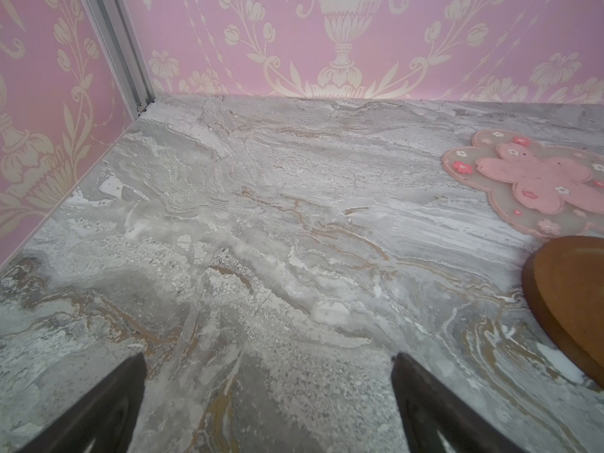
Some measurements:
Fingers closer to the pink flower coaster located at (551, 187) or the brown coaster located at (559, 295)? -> brown coaster
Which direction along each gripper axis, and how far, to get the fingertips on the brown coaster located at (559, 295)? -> right by 18.2 cm / down by 2.0 cm / forward by 5.8 cm
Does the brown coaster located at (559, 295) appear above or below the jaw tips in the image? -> above
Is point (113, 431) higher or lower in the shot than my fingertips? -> lower
